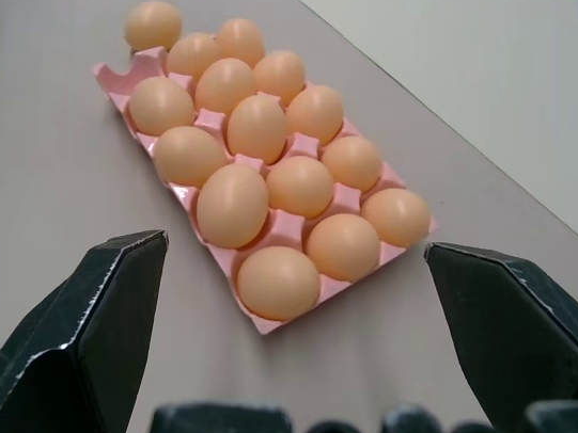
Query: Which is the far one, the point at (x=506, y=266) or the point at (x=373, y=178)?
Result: The point at (x=373, y=178).
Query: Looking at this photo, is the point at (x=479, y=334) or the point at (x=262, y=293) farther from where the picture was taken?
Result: The point at (x=262, y=293).
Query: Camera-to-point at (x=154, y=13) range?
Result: 340 millimeters.
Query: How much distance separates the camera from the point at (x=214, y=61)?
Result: 316 millimeters.
